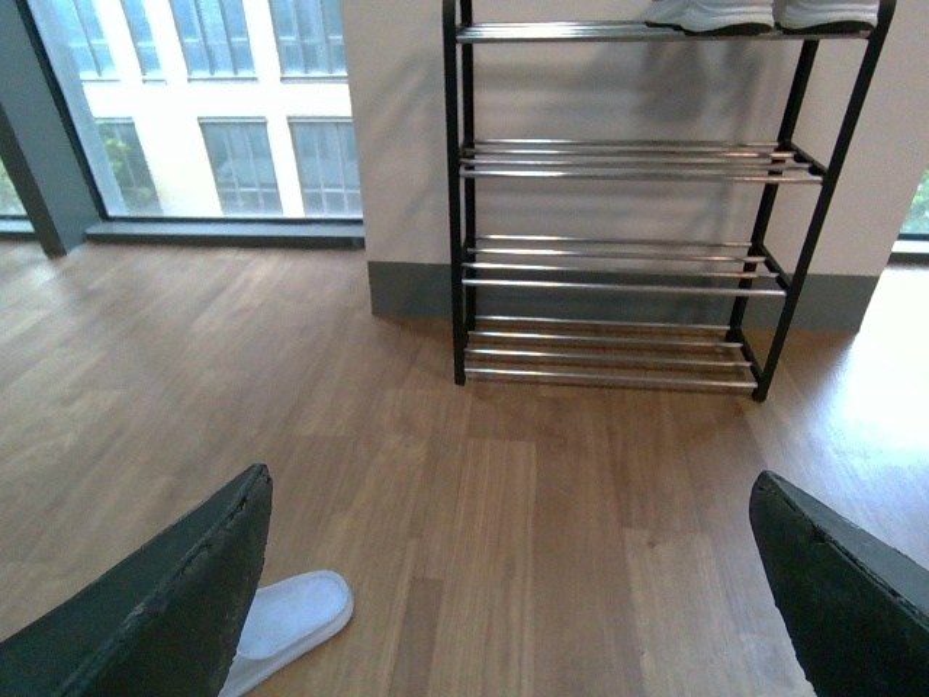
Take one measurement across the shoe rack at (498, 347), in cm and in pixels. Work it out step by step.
True size ≈ 49.9 cm
Opposite edges: (449, 201), (831, 201)
Apparent size = 831 - 449 = 382 px
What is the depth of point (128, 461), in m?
0.830
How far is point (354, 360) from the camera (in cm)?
103.5
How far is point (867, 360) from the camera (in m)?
1.010
